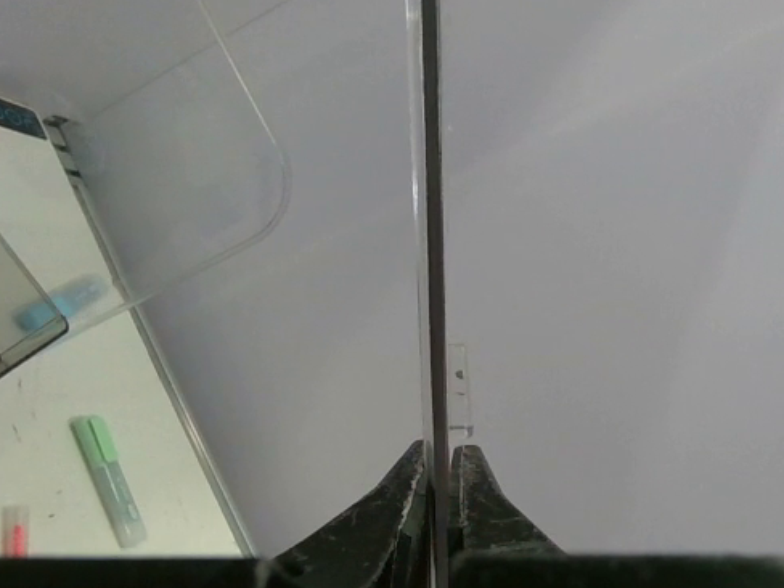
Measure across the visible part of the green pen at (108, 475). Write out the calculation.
True size ≈ 11.9 cm
Endpoints: (84, 416), (136, 544)
Size in the image = √((136 - 84)² + (544 - 416)²) = 138 px
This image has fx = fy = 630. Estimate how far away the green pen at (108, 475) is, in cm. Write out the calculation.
Distance from the camera = focal length × true size / size in the image = 630 × 11.9 / 138 = 54.3 cm
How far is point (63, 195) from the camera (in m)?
0.635
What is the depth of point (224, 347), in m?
0.723
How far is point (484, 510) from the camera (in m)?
0.099
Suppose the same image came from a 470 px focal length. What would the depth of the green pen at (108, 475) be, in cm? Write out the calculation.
Distance from the camera = focal length × true size / size in the image = 470 × 11.9 / 138 = 40.5 cm
